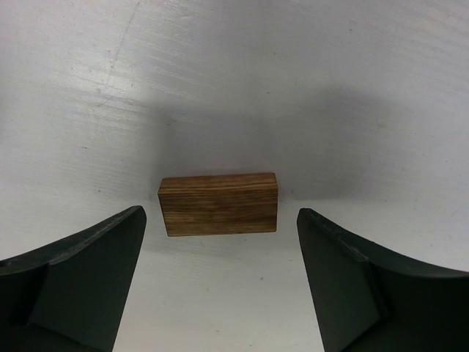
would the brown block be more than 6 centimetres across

No

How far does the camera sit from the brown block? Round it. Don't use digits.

Fourteen centimetres

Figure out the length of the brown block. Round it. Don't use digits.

Six centimetres

